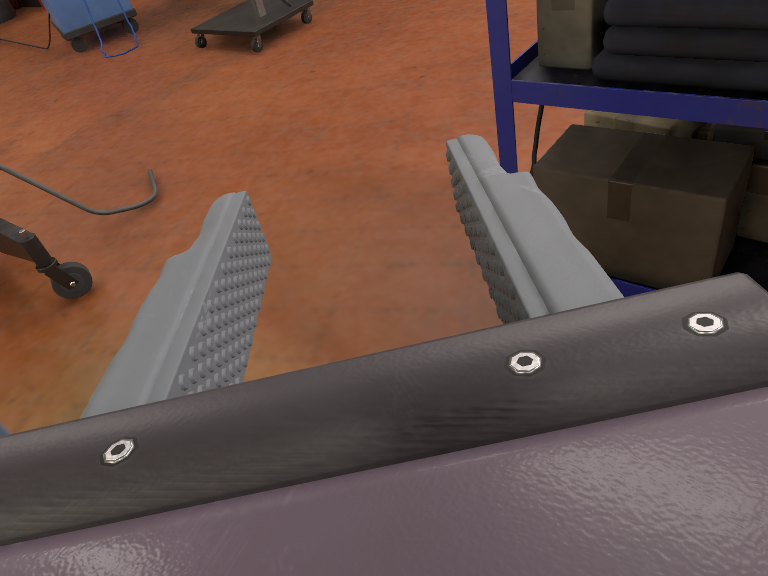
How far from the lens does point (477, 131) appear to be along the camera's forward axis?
1.817m

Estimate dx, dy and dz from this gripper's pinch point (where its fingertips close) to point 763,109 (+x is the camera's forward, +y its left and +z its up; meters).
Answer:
(0.530, -0.465, 0.188)

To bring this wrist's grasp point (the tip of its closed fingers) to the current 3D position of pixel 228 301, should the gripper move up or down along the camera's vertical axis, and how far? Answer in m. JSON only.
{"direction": "down", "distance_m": 0.030}

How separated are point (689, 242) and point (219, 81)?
7.475ft

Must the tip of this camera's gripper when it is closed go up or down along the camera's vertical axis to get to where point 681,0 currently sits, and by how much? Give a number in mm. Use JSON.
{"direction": "up", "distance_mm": 341}

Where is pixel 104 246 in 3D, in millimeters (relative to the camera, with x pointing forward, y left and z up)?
(1753, 825, 122)

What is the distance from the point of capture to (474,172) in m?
0.149

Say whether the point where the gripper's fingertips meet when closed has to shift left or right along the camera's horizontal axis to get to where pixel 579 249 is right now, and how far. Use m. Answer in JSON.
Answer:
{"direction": "right", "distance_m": 0.044}

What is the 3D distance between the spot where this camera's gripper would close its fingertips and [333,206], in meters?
1.497

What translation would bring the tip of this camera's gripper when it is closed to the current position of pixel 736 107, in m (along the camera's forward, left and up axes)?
(0.547, -0.443, 0.195)

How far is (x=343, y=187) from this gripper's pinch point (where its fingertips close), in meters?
1.571

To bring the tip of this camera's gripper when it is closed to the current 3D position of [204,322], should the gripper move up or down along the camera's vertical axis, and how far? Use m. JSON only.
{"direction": "down", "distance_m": 0.034}

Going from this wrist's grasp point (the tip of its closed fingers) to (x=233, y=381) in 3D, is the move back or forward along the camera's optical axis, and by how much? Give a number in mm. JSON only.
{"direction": "back", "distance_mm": 51}

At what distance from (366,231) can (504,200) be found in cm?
141.3

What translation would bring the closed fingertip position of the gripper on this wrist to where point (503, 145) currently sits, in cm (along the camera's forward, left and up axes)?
(79.6, -20.6, 20.8)

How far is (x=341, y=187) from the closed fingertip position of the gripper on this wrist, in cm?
157.4

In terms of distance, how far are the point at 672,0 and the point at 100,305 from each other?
1.403m

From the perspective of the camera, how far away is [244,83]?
2565 millimetres

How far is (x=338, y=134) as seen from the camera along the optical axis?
199.9cm

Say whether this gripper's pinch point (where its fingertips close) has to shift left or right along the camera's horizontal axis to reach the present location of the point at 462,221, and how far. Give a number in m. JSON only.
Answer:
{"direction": "right", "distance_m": 0.032}
